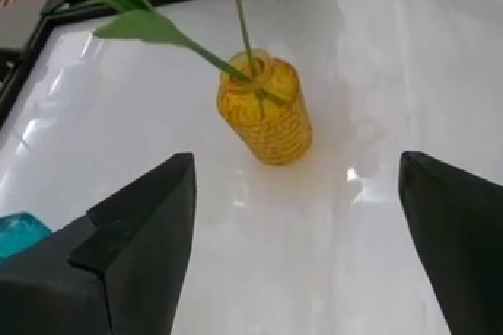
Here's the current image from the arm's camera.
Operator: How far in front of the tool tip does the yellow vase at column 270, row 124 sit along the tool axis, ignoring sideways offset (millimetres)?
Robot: 257 millimetres
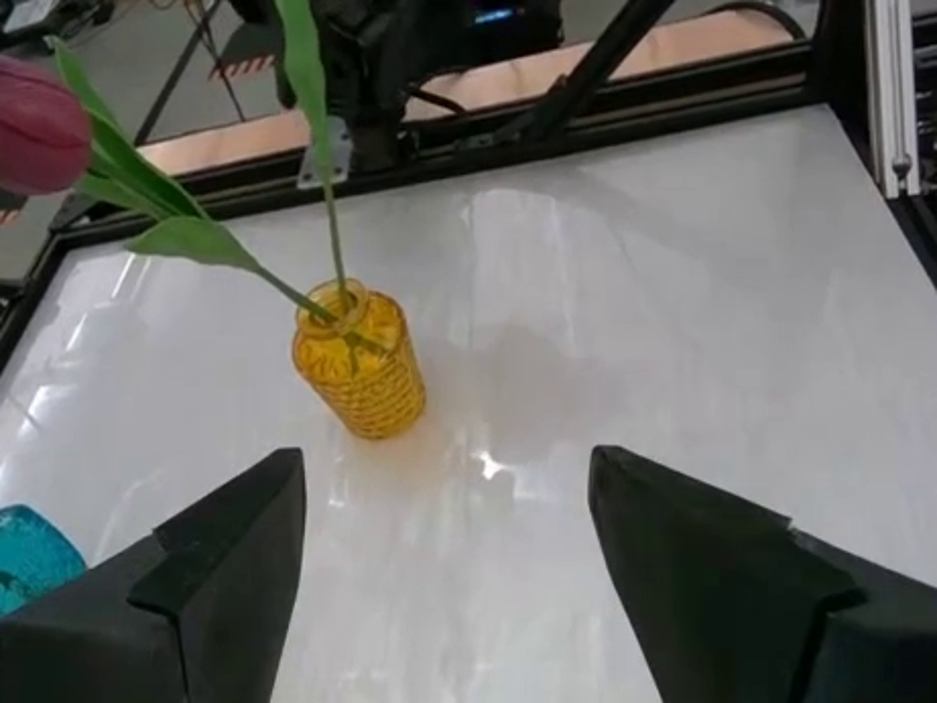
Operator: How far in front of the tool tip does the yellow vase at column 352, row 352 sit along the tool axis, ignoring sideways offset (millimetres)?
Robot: 265 millimetres
